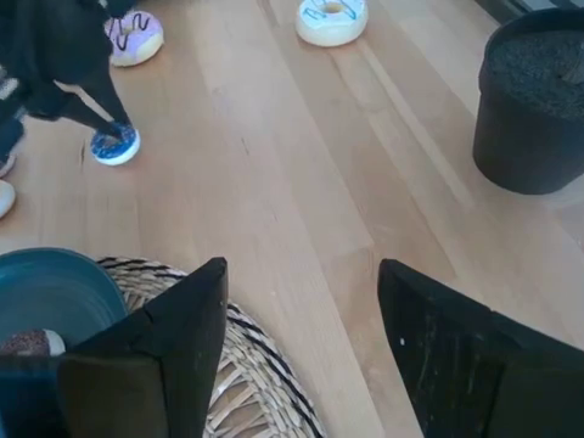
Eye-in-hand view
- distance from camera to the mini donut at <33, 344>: 0.26 m
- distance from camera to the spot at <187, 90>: 0.44 m
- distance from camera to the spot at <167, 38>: 0.50 m
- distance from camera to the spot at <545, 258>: 0.31 m
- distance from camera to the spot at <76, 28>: 0.26 m
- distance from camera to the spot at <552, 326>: 0.28 m
